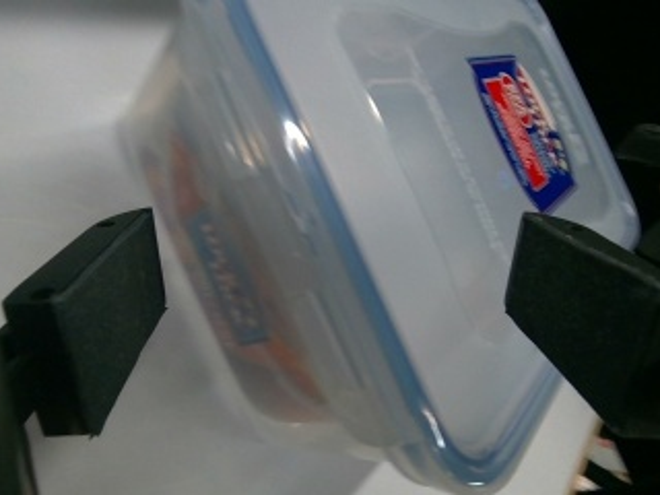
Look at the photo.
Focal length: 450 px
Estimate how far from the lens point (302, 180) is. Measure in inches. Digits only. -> 3.2
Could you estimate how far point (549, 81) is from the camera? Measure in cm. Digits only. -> 17.6
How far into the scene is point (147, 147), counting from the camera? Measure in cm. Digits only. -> 12.0
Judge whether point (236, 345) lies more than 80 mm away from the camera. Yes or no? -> yes
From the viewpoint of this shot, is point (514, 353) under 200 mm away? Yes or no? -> yes
